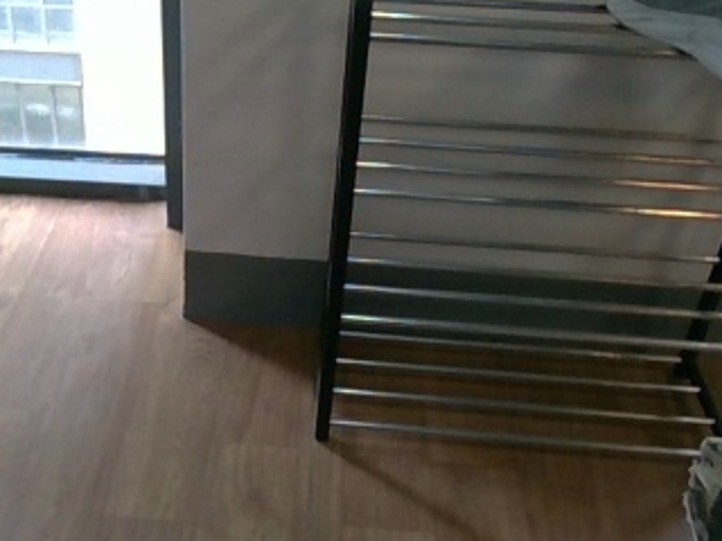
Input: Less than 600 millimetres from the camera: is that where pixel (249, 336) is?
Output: No.
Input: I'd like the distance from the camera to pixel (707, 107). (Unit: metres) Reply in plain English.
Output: The estimated depth of pixel (707, 107) from the camera is 1.030 metres.
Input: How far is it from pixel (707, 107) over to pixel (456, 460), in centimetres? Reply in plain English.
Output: The 3D distance between pixel (707, 107) and pixel (456, 460) comes to 47.0 centimetres.
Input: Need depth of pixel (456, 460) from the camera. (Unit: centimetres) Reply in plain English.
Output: The camera is separated from pixel (456, 460) by 99.0 centimetres.
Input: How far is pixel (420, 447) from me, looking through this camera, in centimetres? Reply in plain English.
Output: In camera coordinates, pixel (420, 447) has a depth of 100.2 centimetres.
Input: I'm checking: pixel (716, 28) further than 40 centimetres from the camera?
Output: Yes.
